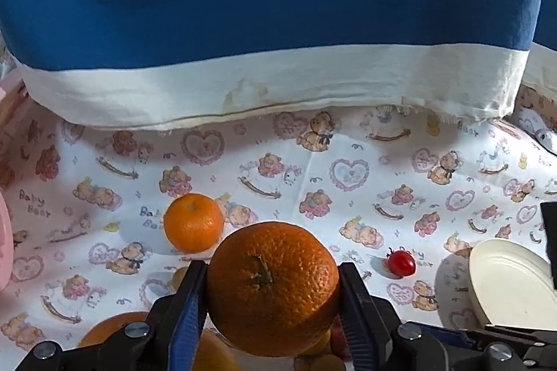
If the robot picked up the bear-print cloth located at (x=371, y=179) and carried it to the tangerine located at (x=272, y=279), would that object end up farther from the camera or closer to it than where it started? closer
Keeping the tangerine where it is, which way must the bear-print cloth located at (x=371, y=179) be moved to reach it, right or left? left
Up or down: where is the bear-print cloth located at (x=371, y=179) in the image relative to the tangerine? up
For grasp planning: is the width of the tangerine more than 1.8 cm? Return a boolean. true
